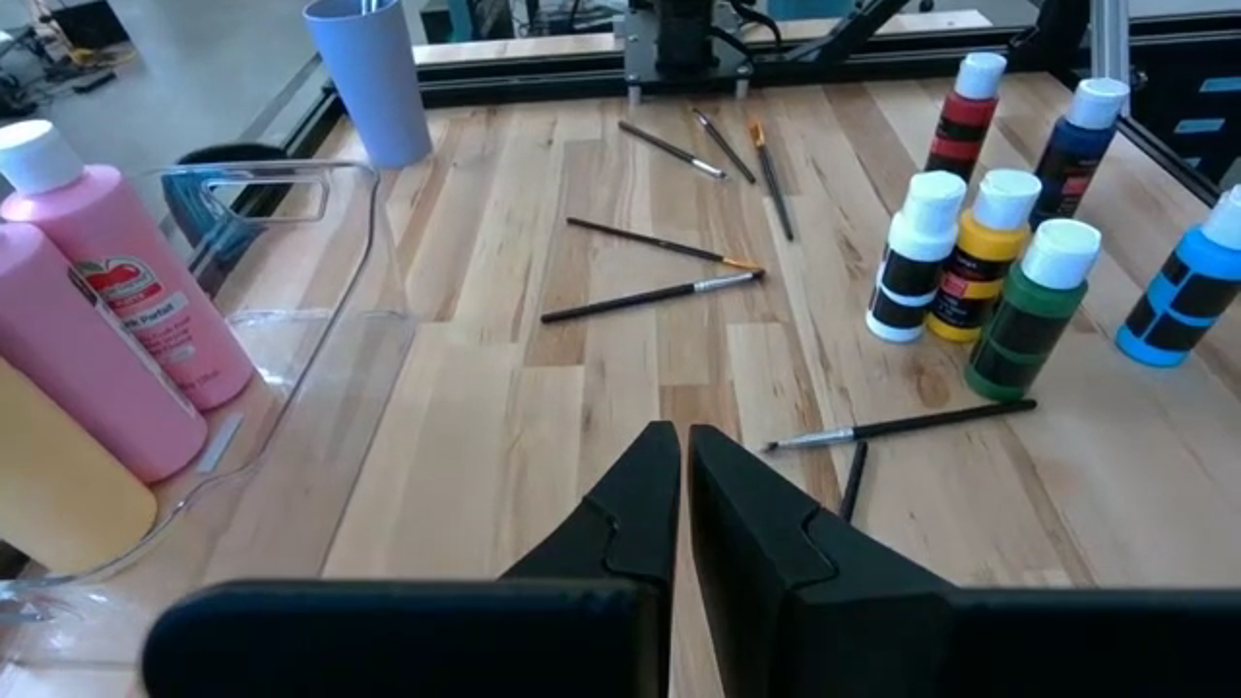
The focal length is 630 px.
If someone named the wrong side of the smooth pink bottle at (66, 342) for the small blue bottle at (1082, 132) from the camera's view, which side would a correction say: right or left?
Answer: right
If the arm is centered on the smooth pink bottle at (66, 342) and needs to be centered on the small blue bottle at (1082, 132), does it move right or left in the camera view?
Answer: right
In image coordinates where y increases downward, which object has the bigger y value: the white cap at (41, 163) or the smooth pink bottle at (66, 342)?
Answer: the smooth pink bottle
Scanning the photo from top to bottom, do you reach the small blue bottle at (1082, 132) before the smooth pink bottle at (66, 342)?
Answer: yes
